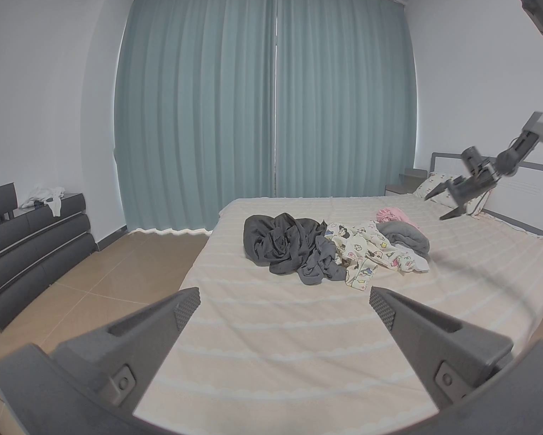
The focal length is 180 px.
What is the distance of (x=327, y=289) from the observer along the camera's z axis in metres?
0.473

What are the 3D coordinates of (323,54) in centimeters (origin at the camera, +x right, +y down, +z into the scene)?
(49.9, -159.2, 134.1)

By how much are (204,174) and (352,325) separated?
1.695m

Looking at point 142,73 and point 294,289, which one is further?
point 142,73

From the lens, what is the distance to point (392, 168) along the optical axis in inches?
71.48

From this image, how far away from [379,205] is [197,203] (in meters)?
1.637

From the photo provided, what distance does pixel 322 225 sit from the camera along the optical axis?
743 millimetres

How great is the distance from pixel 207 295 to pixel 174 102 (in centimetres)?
177.5

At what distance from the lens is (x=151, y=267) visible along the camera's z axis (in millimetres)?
1259

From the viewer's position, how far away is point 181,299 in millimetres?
86

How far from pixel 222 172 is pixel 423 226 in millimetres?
1634

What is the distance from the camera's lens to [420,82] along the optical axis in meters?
1.356

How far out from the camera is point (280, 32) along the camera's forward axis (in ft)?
4.063

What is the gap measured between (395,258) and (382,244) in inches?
2.63

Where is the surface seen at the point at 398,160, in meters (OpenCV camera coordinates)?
(1.477, -0.638, 1.783)

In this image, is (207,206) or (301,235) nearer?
(301,235)

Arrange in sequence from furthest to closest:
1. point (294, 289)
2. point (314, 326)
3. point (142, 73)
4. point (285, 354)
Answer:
point (142, 73) → point (294, 289) → point (314, 326) → point (285, 354)

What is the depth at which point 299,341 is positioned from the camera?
328 millimetres

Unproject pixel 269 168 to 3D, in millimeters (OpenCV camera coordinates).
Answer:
(-23, -461, 1681)

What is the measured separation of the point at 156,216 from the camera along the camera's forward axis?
5.974 ft

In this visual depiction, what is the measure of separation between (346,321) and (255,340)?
0.201 meters

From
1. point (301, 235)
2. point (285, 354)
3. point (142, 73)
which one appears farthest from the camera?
point (142, 73)

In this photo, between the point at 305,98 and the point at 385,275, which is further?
the point at 305,98
